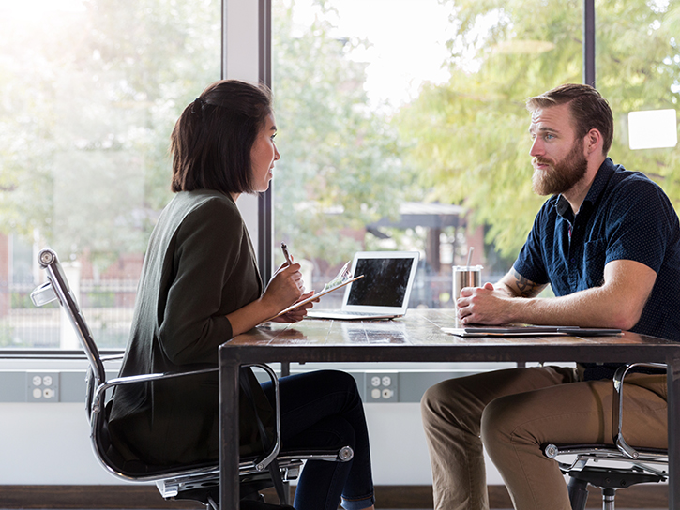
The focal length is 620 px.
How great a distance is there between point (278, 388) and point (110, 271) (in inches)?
66.9

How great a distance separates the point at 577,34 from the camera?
2799 mm

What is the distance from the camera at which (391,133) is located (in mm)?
2878

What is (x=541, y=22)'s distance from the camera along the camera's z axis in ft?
9.24

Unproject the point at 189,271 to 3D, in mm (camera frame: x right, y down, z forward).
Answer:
(-334, 36, 1380)

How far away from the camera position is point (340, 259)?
2.90m

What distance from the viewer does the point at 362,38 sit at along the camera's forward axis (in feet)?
9.44

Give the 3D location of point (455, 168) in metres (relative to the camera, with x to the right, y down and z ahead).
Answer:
(0.54, -0.41, 2.87)

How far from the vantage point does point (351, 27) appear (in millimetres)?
2876

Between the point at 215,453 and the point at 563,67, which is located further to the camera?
the point at 563,67

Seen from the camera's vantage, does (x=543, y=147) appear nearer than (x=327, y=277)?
Yes

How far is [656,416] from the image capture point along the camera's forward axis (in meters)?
1.49

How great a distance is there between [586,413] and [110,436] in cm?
113

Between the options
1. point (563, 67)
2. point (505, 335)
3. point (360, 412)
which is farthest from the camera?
point (563, 67)

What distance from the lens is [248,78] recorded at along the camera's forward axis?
2.78m

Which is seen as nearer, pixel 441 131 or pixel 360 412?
pixel 360 412

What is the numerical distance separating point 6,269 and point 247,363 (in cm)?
212

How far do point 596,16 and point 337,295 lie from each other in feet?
5.68

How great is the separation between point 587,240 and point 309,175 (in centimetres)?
143

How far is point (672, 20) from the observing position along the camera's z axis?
2.76m

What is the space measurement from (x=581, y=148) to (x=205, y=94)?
1.12 m

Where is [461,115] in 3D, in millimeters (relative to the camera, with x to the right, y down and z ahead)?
(567, -647, 2856)

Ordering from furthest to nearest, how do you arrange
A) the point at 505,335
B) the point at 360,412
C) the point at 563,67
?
the point at 563,67
the point at 360,412
the point at 505,335
